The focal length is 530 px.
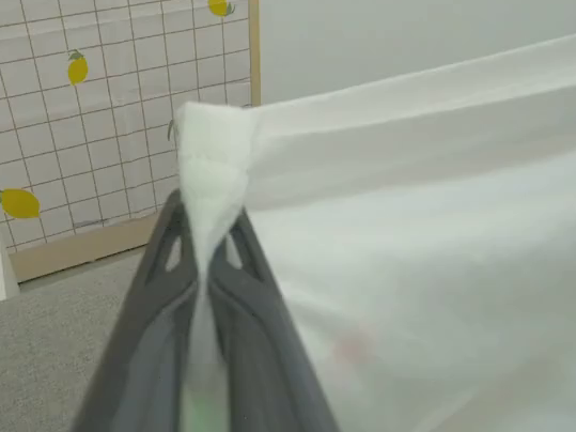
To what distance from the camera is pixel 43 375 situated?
285mm

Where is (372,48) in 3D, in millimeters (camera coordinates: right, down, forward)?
(192, -388, 1232)

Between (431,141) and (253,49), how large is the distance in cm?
72.6

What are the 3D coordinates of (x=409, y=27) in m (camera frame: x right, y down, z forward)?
(0.282, -0.444, 1.259)

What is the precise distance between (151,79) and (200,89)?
0.290ft

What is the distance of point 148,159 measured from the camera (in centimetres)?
86.2

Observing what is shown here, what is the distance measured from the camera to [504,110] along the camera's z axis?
0.200m

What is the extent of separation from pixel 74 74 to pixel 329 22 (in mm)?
612

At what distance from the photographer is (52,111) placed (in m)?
0.730

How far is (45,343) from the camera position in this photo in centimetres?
30.8

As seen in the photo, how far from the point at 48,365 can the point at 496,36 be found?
4.710ft

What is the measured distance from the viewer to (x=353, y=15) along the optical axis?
1.156 metres

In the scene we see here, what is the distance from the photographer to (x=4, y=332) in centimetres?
31.5

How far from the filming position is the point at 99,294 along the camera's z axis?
0.350 meters

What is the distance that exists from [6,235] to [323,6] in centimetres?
77.7

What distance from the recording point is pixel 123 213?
0.893m

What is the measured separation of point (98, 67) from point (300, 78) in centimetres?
53.6

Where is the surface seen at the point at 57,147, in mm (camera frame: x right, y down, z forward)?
(-358, -107, 763)
